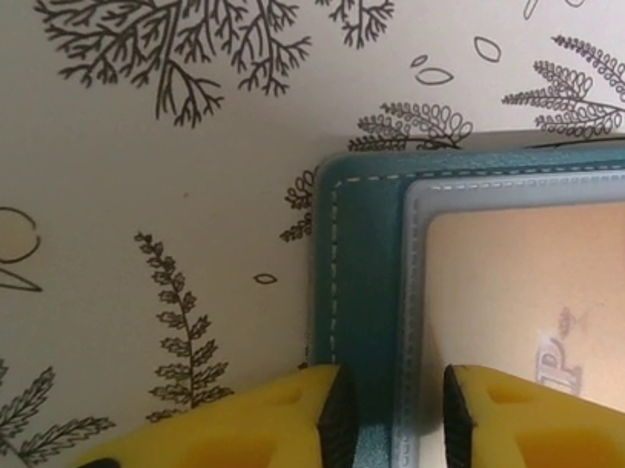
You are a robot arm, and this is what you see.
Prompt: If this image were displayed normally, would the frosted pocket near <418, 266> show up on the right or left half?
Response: right

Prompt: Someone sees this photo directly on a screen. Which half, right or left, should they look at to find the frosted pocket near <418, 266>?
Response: right

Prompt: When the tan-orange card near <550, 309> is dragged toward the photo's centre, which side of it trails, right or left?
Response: right

